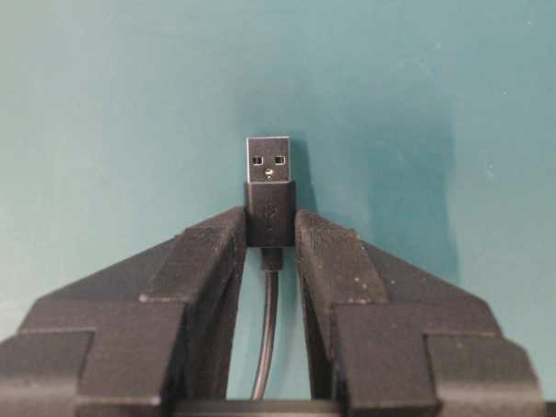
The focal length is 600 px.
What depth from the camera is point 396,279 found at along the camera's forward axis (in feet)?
0.303

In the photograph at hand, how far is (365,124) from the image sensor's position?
14.8 cm

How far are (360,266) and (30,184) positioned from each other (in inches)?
3.91

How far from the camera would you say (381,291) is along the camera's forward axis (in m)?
0.086

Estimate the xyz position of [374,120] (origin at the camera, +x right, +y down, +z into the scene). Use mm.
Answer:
(24, -22, 148)

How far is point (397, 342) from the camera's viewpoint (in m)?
0.072

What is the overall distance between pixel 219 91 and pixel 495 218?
76mm

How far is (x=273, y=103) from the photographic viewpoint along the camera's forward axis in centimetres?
14.9

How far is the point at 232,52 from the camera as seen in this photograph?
0.484 feet

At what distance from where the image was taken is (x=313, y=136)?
15.0cm

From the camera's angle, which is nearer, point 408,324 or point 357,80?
point 408,324

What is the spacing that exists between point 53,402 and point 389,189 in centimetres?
10.6

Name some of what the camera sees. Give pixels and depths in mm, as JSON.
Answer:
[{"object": "USB", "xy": [269, 188], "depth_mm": 162}]

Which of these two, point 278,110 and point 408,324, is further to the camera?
point 278,110

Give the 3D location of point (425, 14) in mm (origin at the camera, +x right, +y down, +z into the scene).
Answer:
(35, -46, 143)

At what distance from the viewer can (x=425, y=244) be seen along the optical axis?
6.01 inches

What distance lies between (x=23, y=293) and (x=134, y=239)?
0.035m
